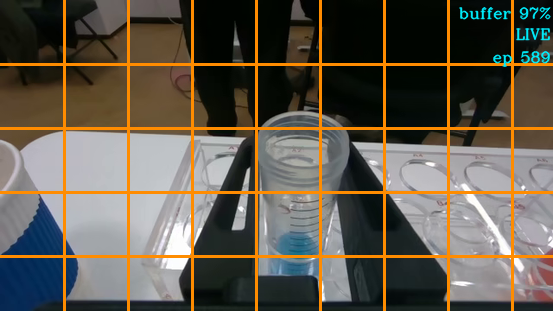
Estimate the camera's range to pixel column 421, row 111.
767 millimeters.
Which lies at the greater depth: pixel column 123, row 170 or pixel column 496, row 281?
Pixel column 123, row 170.
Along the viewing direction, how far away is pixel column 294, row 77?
1951 millimeters.
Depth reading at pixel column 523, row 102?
1723 millimeters.
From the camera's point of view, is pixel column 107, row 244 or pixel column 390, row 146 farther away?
Pixel column 390, row 146.
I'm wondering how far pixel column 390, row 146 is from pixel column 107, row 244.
253 millimeters.
